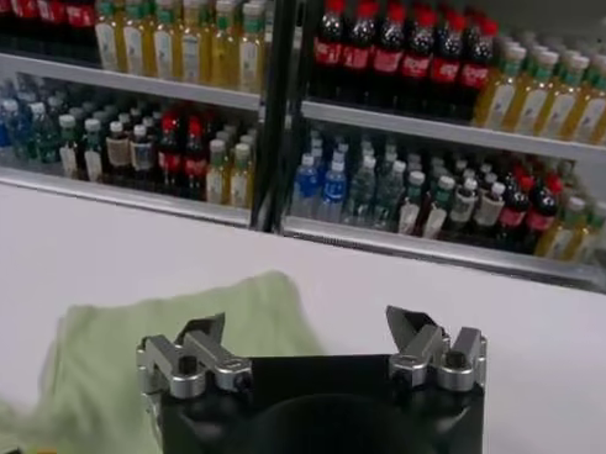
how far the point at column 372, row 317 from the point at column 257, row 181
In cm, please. About 79.2 centimeters.
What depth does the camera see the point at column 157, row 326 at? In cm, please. About 27.1 centimeters.
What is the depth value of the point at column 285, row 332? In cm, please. About 28.0 centimeters.
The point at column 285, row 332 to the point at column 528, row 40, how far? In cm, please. About 115.4 centimeters.
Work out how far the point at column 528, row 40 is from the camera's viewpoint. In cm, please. About 107.5 centimeters.
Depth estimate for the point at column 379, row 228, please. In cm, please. About 116.2 centimeters.
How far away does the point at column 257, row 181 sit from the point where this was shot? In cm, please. About 105.7 centimeters.
